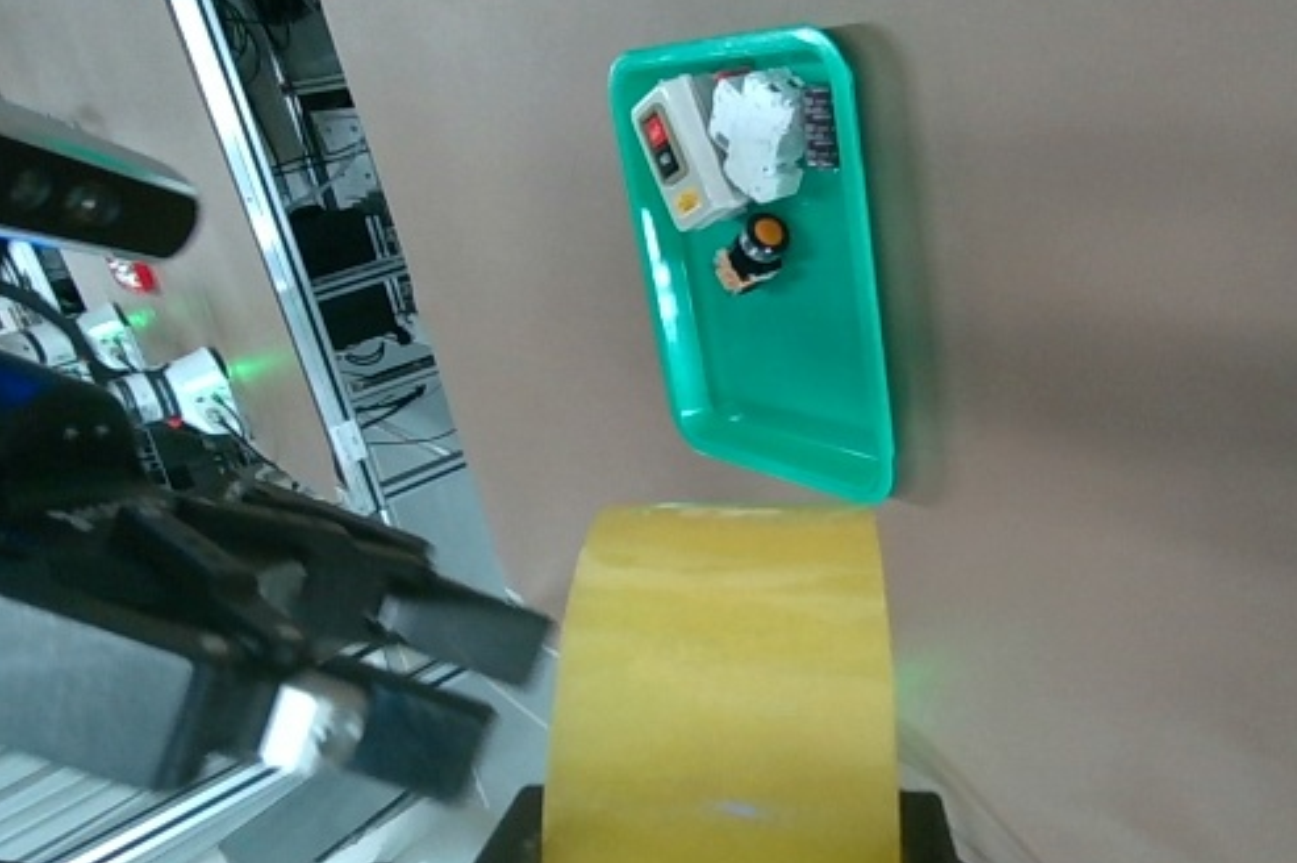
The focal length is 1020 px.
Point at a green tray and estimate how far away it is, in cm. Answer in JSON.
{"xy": [772, 367], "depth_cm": 83.5}
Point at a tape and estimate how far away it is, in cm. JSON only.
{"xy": [719, 851], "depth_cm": 14.2}
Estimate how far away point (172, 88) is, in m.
1.827
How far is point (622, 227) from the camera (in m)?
0.921
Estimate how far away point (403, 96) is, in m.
1.143
